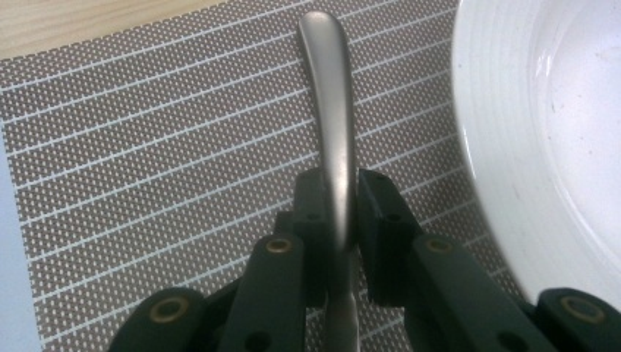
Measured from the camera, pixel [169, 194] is 10.9 cm away.
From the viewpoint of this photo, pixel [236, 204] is 11.0 cm away.
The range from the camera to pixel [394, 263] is 7.5 cm.
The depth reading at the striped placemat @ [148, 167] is 11.1 cm.
